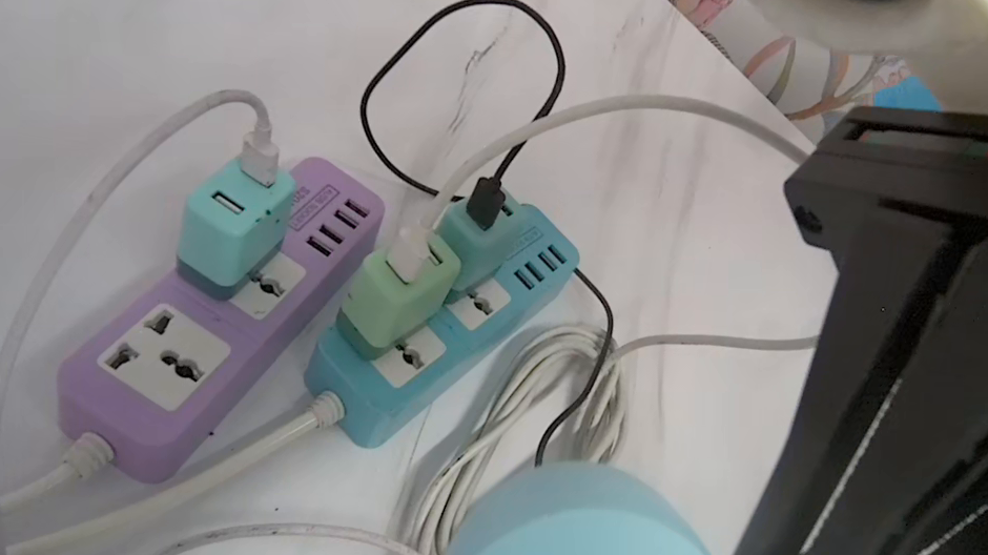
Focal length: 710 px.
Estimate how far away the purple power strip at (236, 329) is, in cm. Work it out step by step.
True size: about 5.3 cm
Endpoints: (173, 272), (273, 362)
Apparent size = sqrt((273 - 173)^2 + (362 - 272)^2) = 135 px
Distance = focal length * true size / apparent size = 710 * 5.3 / 135 = 27.9 cm
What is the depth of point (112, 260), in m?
0.32
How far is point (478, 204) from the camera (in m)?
0.32
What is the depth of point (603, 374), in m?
0.39
